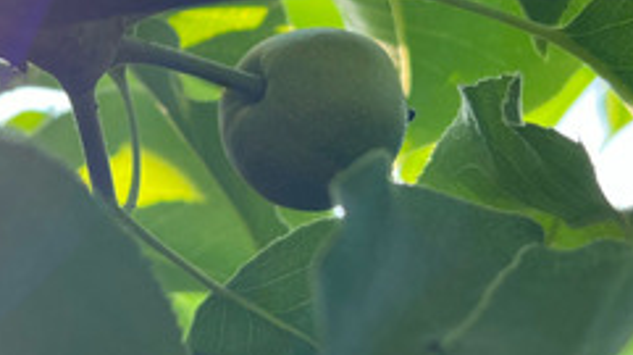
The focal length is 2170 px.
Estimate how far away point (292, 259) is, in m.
0.36
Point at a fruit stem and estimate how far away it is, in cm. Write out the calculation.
Location: (190, 67)
Edge pixels: (119, 43), (263, 88)
Size in the image = √((263 − 119)² + (88 − 43)²) = 151 px
Physical size ≈ 2.5 cm
Distance from the camera = focal length × physical size / size in the image = 2170 × 2.5 / 151 = 35.9 cm
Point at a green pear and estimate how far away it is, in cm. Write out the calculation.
Location: (311, 114)
Edge pixels: (240, 172), (384, 51)
Size in the image = √((384 − 240)² + (172 − 51)²) = 188 px
Physical size ≈ 3.2 cm
Distance from the camera = focal length × physical size / size in the image = 2170 × 3.2 / 188 = 36.9 cm
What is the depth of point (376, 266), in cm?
28.5
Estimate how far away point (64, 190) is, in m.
0.29
